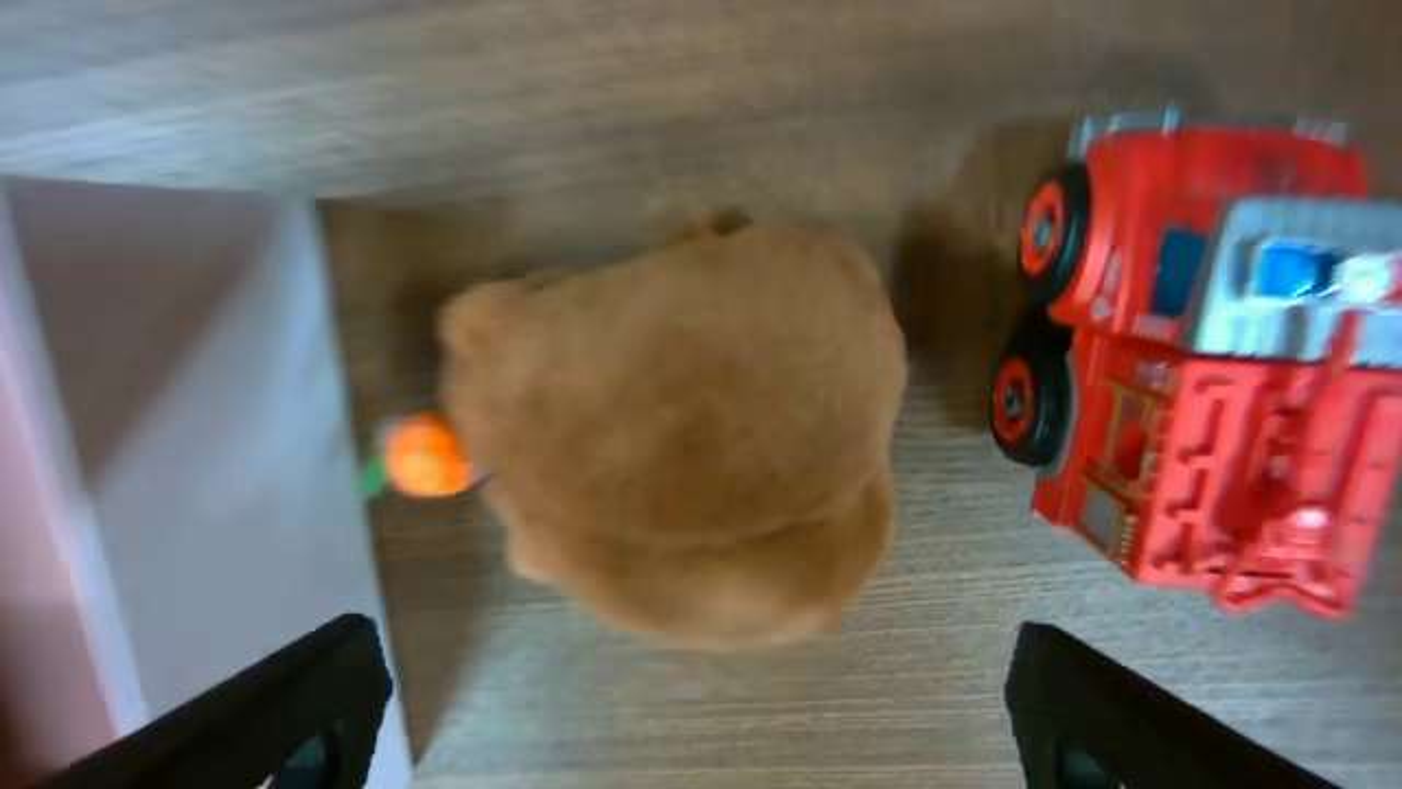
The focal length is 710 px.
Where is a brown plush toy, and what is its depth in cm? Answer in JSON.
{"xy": [682, 459], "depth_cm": 12.7}
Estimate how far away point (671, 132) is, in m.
0.191
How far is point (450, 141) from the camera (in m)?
0.194
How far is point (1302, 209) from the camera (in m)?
0.124
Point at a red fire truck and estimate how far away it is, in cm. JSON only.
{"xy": [1205, 375], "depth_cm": 13.1}
